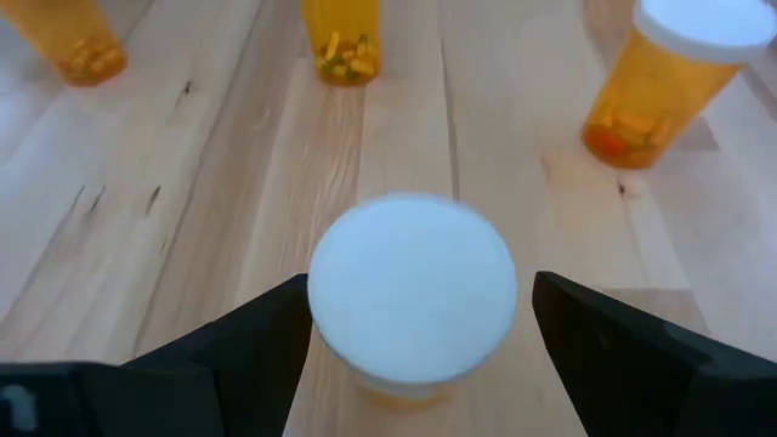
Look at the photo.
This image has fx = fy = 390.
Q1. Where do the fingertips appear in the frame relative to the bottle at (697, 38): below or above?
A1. below

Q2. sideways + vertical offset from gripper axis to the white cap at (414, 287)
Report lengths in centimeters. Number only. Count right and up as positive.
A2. -0.5, 1.3

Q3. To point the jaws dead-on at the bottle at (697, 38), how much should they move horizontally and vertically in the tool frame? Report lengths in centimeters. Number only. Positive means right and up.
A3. 9.6, 6.9

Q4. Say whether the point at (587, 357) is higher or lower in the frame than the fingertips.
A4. lower

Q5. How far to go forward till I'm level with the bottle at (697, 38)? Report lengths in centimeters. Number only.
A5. 5.3

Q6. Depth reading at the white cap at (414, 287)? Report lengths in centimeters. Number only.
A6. 8.5

